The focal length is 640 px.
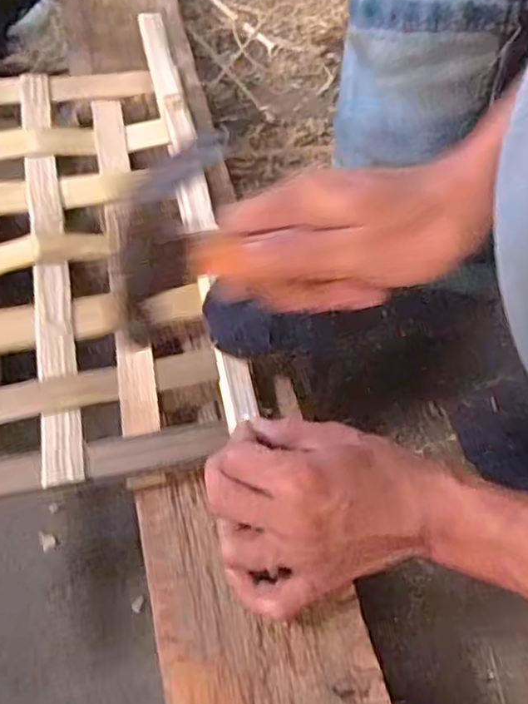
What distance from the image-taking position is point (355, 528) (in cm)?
33.1

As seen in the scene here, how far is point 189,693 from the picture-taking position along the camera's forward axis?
0.339m

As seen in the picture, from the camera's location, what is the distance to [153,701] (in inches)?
14.97

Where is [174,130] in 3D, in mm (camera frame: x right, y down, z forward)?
(-70, -175, 501)

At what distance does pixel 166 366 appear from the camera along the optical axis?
1.355 ft

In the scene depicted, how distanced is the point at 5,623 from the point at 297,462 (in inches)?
8.34

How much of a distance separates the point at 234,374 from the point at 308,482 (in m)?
0.104

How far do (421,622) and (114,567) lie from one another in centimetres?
19.6

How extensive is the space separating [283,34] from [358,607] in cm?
56.6

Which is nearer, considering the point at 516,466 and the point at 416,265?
the point at 416,265

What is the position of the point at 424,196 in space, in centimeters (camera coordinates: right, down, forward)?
(7.0, -6.8, 27.5)

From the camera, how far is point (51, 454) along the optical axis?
379 mm

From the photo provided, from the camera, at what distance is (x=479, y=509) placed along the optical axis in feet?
1.043

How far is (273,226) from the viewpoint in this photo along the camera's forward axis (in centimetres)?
29.2

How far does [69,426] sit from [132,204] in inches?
7.05

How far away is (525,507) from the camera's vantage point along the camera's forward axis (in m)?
0.313

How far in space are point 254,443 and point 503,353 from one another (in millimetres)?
219

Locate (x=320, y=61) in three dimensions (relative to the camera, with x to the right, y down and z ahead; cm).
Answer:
(6.0, -30.4, 65.4)

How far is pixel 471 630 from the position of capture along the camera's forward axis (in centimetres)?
40.6
